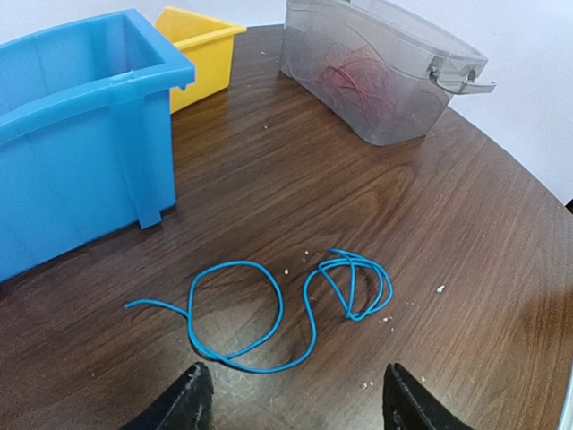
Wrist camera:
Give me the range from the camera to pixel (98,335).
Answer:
14.4 centimeters.
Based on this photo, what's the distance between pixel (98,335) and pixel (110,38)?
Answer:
22.8 centimeters.
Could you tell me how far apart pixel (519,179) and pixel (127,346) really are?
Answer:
51.4 centimeters.
